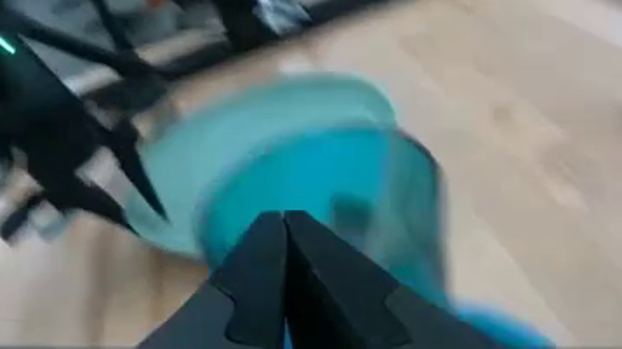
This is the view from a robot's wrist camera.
Based on this photo, what's the distance between the spot at <520, 125> and the spot at <54, 113> (meters)? Roughly is fine.

0.35 m

How far away from the viewer does the spot at <520, 125> sit (meters)? Roughly is fine.

0.46 m

Tell me if the spot at <459, 110> is farther away than the spot at <87, 302>. (Y/N)

Y

What's the depth of the spot at <185, 181> in this frame (meters)? Roughly is fine.

0.50 m

How far is the spot at <63, 181> from me, looking through this camera (meters)? Roughly is fine.

0.41 m

Which one is less deep in the scene, the spot at <54, 113> or the spot at <108, 0>?

The spot at <54, 113>

In the actual world, the spot at <87, 302> is how far from the spot at <63, 181> (meters)? Roughly is fine.

0.10 m

